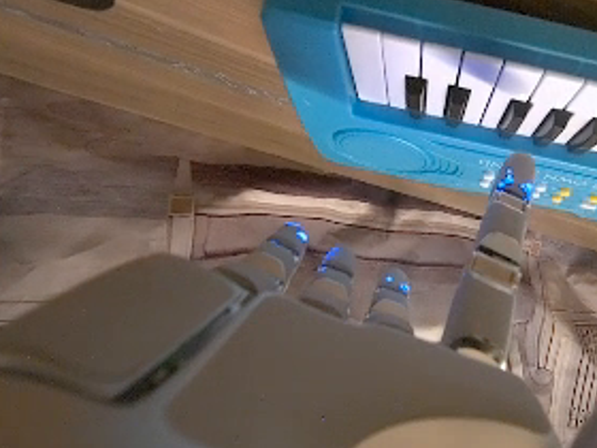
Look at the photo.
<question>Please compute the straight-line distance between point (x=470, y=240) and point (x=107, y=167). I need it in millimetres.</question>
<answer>Roughly 522 millimetres in a straight line.</answer>
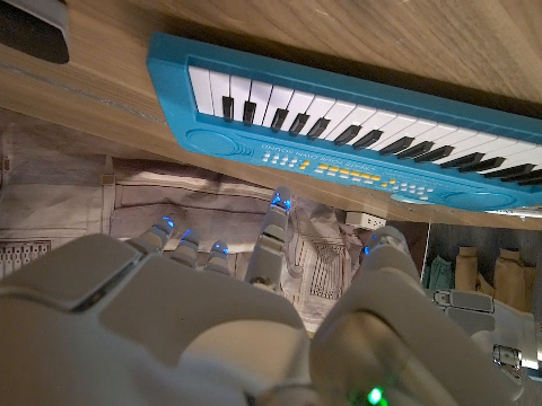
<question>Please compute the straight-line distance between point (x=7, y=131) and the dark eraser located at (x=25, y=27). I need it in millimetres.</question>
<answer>Roughly 455 millimetres in a straight line.</answer>
